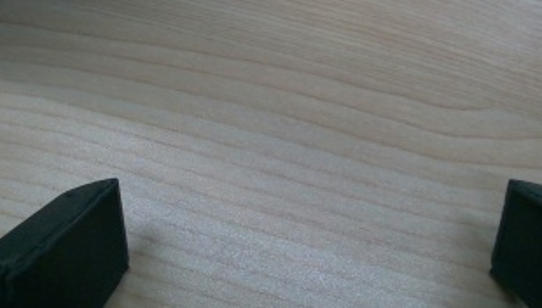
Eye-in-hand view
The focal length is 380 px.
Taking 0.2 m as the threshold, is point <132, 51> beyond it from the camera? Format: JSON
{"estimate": false}
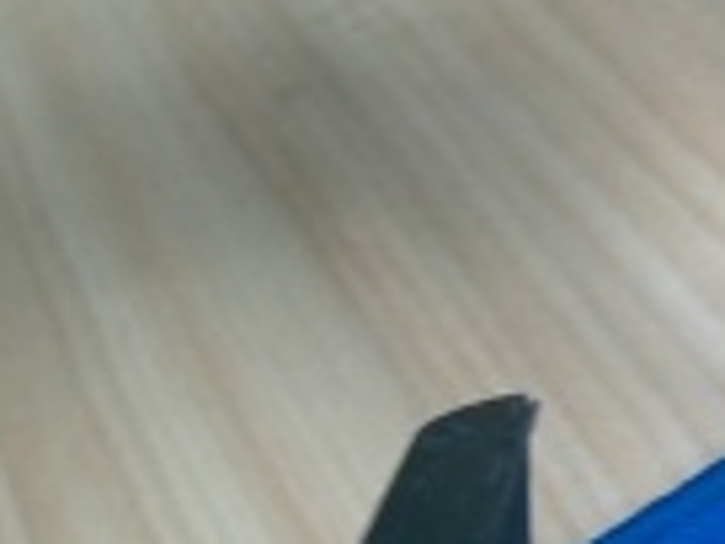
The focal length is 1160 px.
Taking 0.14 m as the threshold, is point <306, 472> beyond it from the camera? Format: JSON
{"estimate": true}
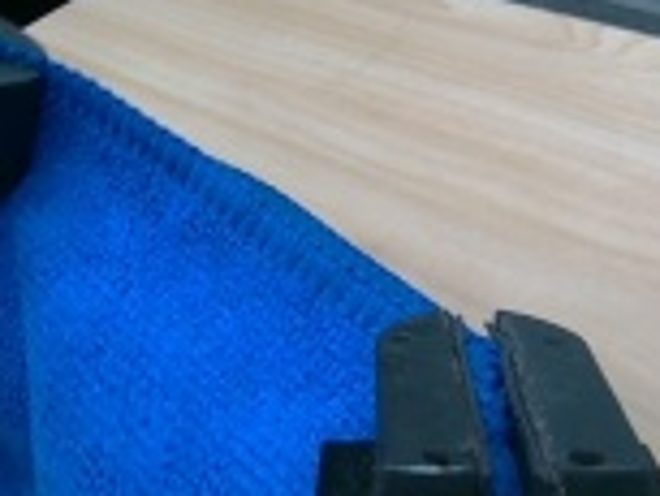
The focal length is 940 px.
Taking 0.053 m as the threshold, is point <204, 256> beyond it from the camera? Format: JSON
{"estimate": true}
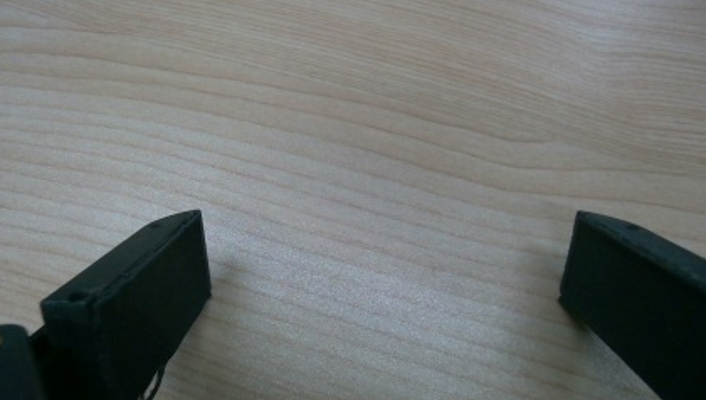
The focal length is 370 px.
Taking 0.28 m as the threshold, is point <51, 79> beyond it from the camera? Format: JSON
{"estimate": false}
